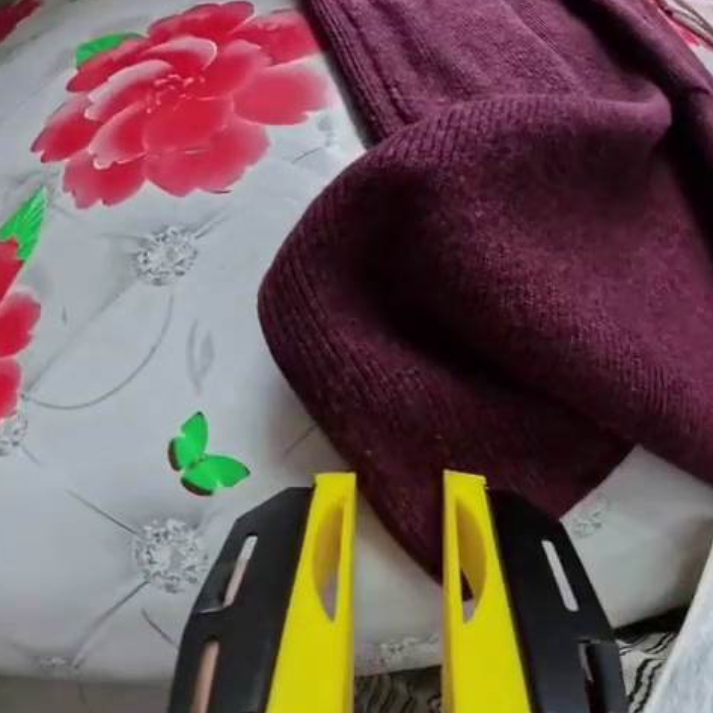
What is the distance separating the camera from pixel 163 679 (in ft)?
0.549

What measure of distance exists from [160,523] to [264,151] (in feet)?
0.692

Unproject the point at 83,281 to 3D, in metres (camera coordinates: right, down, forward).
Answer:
(-0.155, -0.051, 0.220)

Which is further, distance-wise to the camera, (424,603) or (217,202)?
(217,202)

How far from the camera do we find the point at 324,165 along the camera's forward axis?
24.1 cm

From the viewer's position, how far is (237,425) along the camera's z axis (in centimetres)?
19.6

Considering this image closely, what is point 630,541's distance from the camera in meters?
0.188

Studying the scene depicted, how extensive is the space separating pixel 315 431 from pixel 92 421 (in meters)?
0.118

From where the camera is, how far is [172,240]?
8.91 inches

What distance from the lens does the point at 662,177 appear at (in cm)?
22.3

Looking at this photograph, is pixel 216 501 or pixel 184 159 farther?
pixel 184 159

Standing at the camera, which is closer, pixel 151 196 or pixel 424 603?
pixel 424 603

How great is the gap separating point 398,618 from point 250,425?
11.8 cm

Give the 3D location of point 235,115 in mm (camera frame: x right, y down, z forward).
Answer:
(-78, -156, 252)

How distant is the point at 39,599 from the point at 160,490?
10.4cm

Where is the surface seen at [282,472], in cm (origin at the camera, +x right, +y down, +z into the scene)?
(-3.5, 5.2, 18.8)

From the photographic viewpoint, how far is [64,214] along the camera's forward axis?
23.3 centimetres

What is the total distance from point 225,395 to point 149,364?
4.5 cm

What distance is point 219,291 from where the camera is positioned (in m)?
0.217

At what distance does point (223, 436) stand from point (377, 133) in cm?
18.7

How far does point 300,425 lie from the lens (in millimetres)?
195
